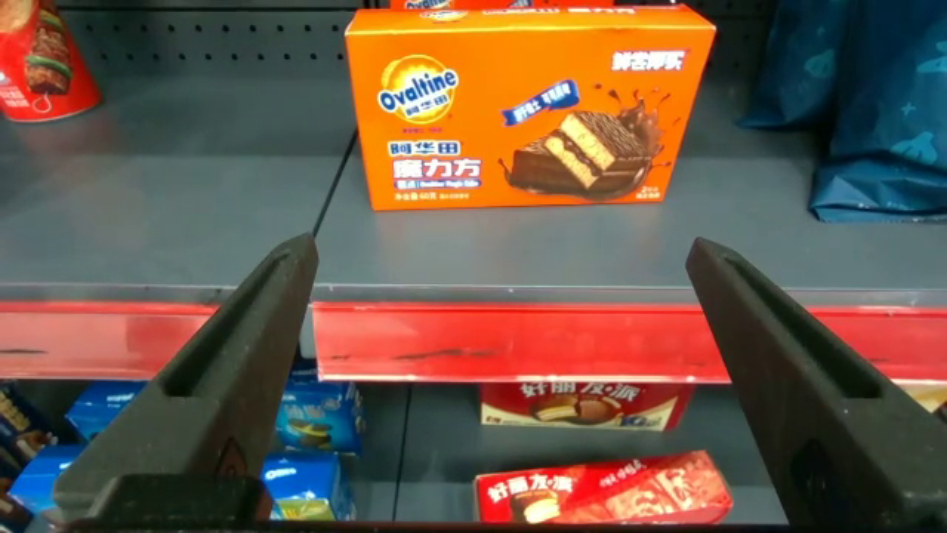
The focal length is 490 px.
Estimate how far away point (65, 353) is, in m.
0.244
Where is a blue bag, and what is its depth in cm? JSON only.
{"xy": [793, 95], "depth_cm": 38.2}
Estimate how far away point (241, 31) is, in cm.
45.7
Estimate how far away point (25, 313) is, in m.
0.236
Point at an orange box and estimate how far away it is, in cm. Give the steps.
Position in the image: (524, 104)
Opposite edges: (357, 110), (691, 104)
Apparent span = √((691 − 357)² + (110 − 104)²) = 334 px
Physical span ≈ 21.1 cm
Depth = focal length × physical span / apparent span = 490 × 21.1 / 334 = 31.0 cm
